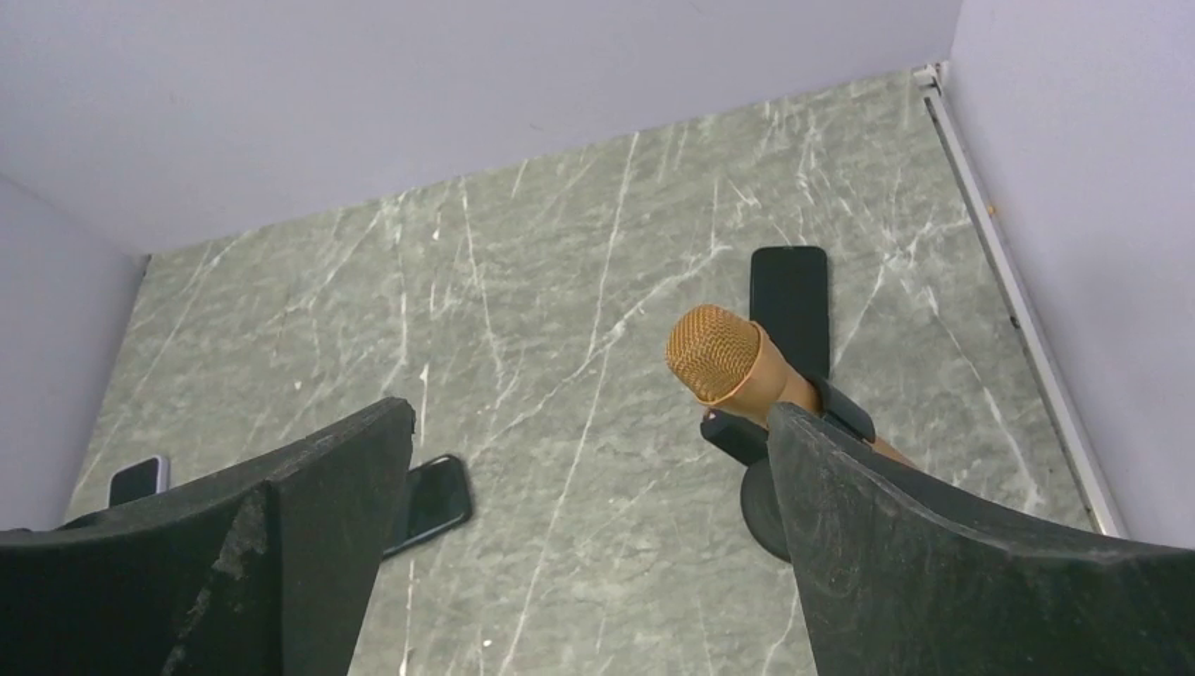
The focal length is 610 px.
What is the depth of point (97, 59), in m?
0.658
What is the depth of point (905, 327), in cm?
57.9
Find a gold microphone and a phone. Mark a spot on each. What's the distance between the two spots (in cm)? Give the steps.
Gold microphone: at (723, 358), depth ≈ 29.1 cm
Phone: at (138, 482), depth ≈ 74.5 cm
Difference in the image plane ≈ 65.6 cm
Depth difference = 74.5 − 29.1 = 45.4 cm
Total distance = √(difference in the image plane² + depth difference²) = √(65.6² + 45.4²) = 79.8 cm
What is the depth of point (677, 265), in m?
0.674
